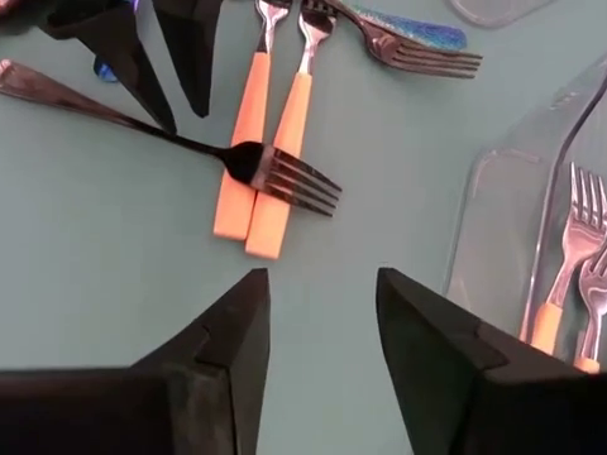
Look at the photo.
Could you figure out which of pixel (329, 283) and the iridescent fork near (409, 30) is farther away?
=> The iridescent fork near (409, 30)
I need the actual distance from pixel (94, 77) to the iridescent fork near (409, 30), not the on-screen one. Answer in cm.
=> 19.4 cm
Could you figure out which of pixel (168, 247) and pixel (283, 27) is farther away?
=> Pixel (283, 27)
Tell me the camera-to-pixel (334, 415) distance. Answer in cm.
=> 21.7 cm
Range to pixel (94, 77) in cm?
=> 22.6 cm
